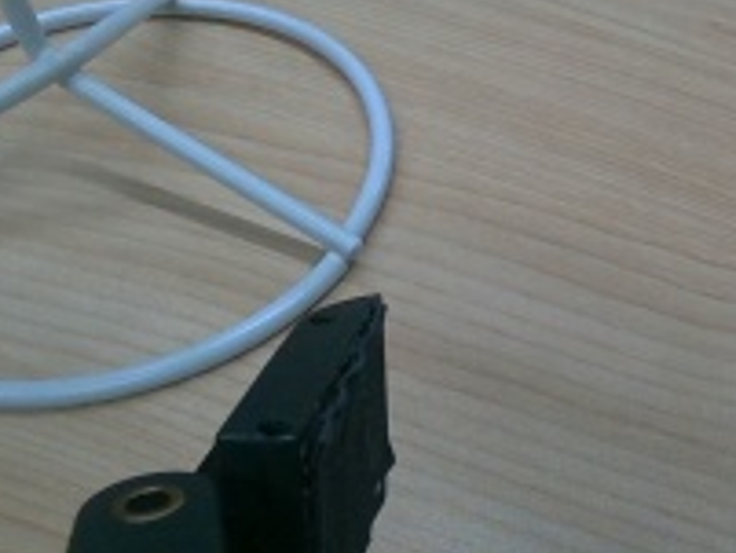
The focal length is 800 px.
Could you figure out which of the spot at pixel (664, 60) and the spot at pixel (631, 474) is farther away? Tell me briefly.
The spot at pixel (664, 60).
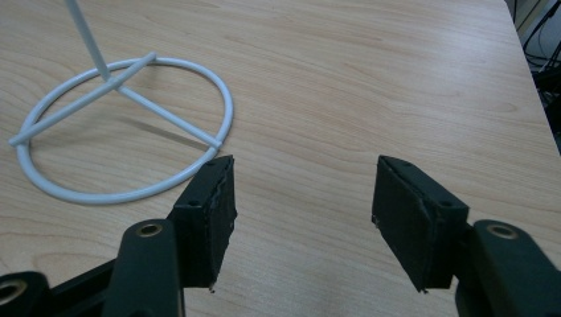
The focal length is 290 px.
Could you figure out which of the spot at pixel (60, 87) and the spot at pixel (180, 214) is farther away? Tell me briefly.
The spot at pixel (60, 87).
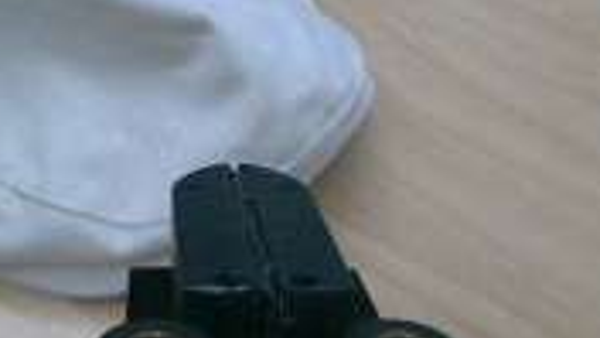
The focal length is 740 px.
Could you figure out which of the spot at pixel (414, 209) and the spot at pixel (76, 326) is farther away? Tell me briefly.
The spot at pixel (414, 209).
